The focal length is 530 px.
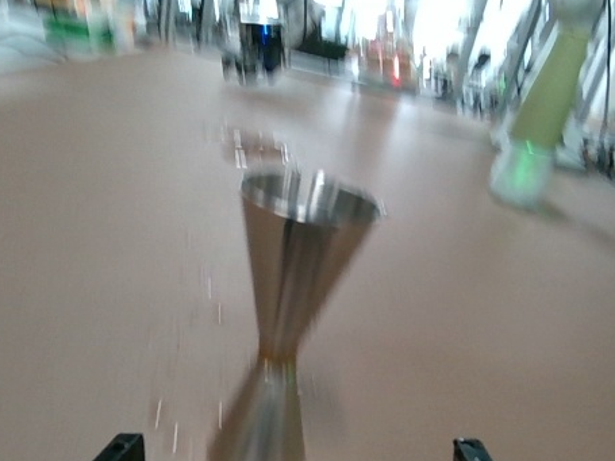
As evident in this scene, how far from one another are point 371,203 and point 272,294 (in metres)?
0.056

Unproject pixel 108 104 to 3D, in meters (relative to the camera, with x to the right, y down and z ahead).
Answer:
(-0.277, -0.175, 0.757)

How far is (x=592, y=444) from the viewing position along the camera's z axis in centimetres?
26.3

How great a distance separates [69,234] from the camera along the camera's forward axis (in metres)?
0.366

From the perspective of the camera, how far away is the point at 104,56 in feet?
3.938

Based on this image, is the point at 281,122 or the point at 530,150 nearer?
the point at 530,150

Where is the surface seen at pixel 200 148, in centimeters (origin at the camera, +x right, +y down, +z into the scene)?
(-12.8, -9.9, 64.7)

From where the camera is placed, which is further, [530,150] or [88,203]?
[530,150]

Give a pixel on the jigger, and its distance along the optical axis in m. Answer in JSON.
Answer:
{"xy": [289, 327], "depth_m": 0.231}

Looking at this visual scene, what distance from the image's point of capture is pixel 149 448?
207mm

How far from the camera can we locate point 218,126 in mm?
781

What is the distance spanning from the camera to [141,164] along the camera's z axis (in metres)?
0.542

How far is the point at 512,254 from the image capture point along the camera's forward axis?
52.3cm

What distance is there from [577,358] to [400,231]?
214 mm

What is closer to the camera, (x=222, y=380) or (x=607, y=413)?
(x=222, y=380)

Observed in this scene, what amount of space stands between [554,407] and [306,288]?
178mm

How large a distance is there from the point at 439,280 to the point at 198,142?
38.0 cm

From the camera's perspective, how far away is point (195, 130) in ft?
2.372
